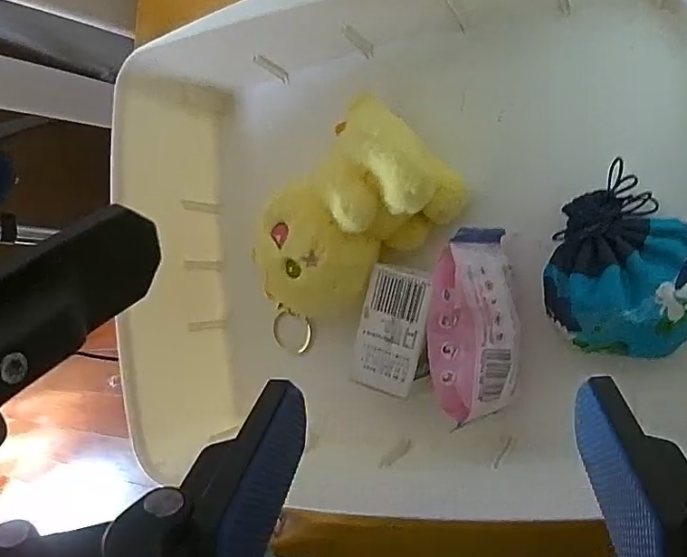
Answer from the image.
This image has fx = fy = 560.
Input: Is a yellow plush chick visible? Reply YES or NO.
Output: YES
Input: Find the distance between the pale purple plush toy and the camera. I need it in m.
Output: I don't see a pale purple plush toy.
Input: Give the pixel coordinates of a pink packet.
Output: (x=475, y=322)
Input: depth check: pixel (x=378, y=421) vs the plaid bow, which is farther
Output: I don't see any plaid bow in this image.
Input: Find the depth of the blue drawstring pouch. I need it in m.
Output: 0.200 m
